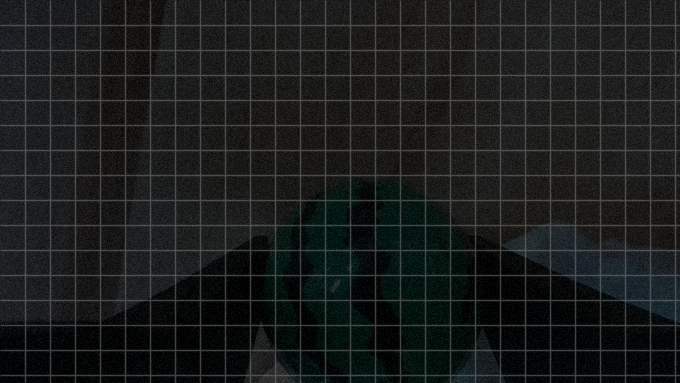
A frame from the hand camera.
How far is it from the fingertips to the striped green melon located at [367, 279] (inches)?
1.5 inches

